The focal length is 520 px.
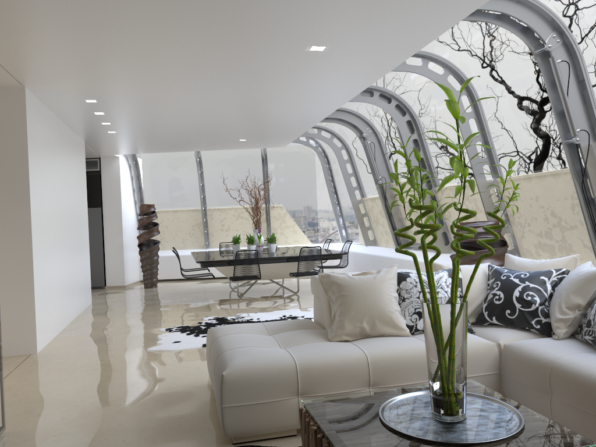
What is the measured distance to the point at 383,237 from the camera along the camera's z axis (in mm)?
10463

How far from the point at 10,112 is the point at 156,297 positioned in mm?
4851

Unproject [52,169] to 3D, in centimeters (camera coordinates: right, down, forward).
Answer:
(-319, -70, 669)

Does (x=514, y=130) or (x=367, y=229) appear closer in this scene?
(x=514, y=130)

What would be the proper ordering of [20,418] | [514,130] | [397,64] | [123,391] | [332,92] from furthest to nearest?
1. [332,92]
2. [514,130]
3. [397,64]
4. [123,391]
5. [20,418]

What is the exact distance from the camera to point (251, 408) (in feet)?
9.94

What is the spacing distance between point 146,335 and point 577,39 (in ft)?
18.2

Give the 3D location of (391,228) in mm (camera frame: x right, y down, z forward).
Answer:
(1690, 90, 9340)

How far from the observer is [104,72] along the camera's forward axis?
5.20 m

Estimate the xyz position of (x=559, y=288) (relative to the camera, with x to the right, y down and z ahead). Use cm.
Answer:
(179, 44, 353)

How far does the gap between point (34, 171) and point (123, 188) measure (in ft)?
19.0

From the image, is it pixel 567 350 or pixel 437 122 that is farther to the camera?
pixel 437 122

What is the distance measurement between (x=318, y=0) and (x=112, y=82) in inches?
112

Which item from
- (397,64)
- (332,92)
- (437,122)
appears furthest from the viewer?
(437,122)

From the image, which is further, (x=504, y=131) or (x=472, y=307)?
(x=504, y=131)

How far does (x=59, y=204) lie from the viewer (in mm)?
7011

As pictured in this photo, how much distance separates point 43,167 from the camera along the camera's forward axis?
20.5 ft

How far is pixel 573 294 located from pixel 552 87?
90.2 inches

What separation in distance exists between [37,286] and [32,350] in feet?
2.27

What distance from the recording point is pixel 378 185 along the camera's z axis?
928 cm

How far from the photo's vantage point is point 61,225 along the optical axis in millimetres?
7095

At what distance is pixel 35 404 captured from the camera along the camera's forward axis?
397 centimetres

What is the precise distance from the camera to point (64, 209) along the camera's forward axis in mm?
7374
